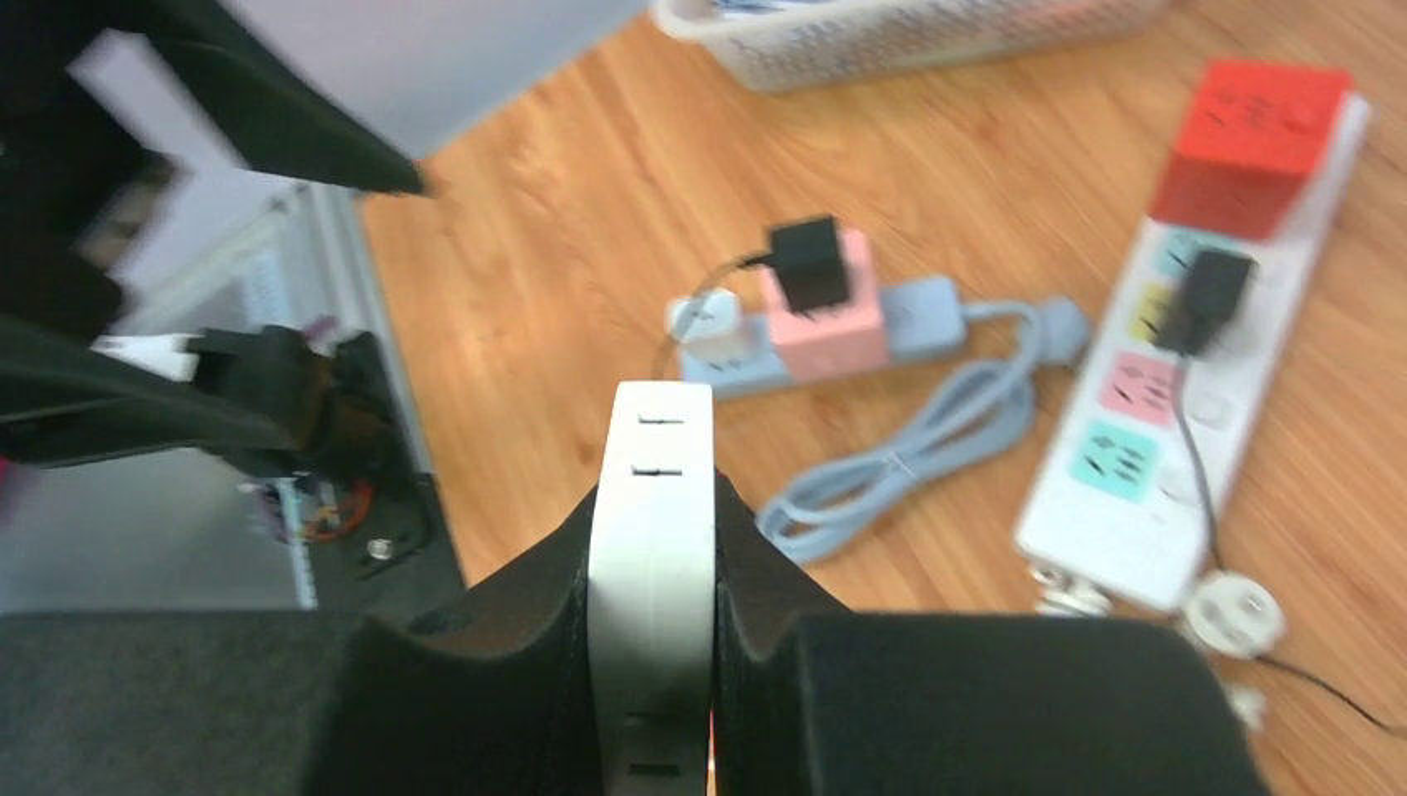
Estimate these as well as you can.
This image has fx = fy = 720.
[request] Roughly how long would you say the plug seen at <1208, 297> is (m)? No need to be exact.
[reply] about 0.05 m
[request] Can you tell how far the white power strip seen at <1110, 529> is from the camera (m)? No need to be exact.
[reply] about 0.35 m
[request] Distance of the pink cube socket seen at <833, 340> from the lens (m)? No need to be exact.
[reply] about 0.38 m
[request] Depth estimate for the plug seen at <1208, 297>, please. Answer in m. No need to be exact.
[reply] about 0.33 m
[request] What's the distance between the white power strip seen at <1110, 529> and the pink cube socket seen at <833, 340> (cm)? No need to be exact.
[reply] about 17 cm
